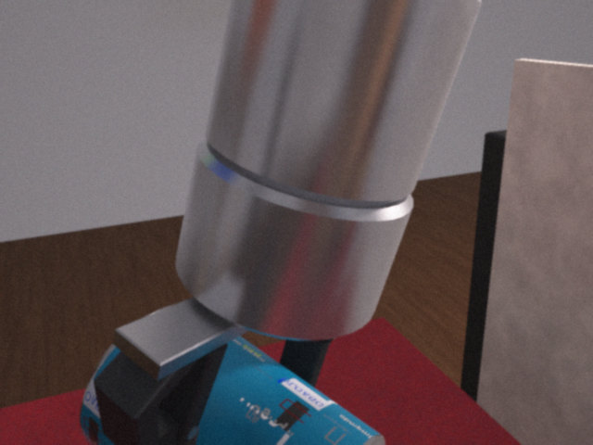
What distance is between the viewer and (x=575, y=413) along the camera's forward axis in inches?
35.51

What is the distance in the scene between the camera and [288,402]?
21.0 centimetres

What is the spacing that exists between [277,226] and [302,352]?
0.368 ft

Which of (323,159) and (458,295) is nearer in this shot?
(323,159)

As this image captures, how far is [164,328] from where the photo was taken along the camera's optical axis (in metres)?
0.163

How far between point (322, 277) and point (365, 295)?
0.020m

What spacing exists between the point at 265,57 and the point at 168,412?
11.3 cm

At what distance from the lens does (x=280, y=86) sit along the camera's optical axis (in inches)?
5.68

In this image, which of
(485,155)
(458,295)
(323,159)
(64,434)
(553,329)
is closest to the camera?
(323,159)

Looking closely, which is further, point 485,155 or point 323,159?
point 485,155

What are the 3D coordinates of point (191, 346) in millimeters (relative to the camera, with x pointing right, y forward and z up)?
(-30, 159, -35)

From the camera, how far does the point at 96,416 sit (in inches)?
8.76

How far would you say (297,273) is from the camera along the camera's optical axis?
0.527 ft

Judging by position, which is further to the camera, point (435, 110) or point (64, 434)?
point (64, 434)

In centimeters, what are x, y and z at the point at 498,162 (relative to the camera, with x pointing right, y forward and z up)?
(38.6, 107.2, 11.4)

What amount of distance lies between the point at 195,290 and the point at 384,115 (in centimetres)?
7.9

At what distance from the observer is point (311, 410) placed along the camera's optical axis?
21.0 cm

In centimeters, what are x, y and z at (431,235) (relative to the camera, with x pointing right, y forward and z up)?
(84.4, 352.5, -7.8)

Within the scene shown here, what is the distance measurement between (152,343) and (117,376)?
15 mm

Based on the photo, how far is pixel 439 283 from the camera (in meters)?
2.909

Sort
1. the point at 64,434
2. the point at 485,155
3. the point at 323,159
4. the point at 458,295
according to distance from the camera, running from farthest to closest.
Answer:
the point at 458,295 → the point at 485,155 → the point at 64,434 → the point at 323,159

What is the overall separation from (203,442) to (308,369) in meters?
0.066

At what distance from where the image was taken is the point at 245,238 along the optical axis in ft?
0.524
